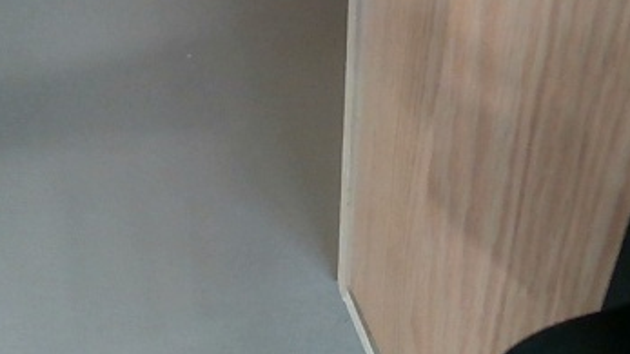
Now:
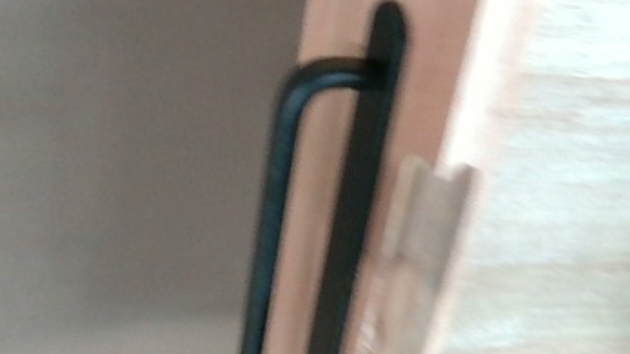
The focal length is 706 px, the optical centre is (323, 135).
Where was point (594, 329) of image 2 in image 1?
out of view
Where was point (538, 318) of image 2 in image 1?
out of view
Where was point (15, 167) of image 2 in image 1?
out of view
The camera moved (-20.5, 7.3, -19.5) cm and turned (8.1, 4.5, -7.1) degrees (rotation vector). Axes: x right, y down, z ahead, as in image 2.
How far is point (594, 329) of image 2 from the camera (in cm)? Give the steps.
Same point in image 1: out of view, so can't triangulate
Estimated depth ≈ 40.7 cm
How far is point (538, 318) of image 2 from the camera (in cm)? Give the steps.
Same point in image 1: out of view, so can't triangulate
Estimated depth ≈ 38.9 cm
